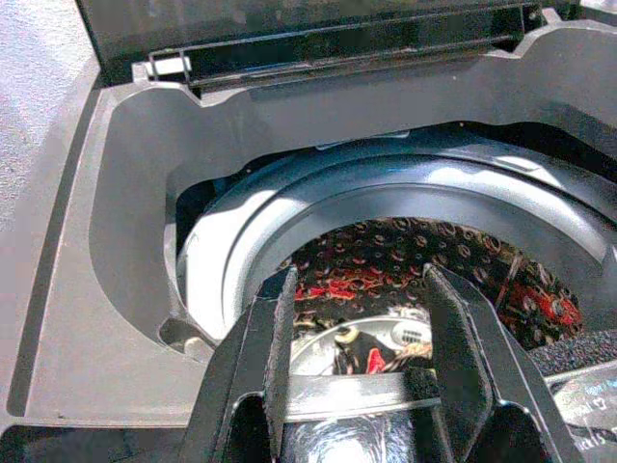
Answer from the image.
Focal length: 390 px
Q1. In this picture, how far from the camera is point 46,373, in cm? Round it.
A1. Approximately 12 cm.

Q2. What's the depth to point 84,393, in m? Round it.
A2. I'd say 0.12 m.

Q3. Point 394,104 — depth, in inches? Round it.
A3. Maybe 15 in.

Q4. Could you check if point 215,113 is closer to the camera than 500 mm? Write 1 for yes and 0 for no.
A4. 1

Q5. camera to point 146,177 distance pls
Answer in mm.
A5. Roughly 268 mm.

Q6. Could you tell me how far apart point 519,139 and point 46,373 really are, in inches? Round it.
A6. 19 in or so.

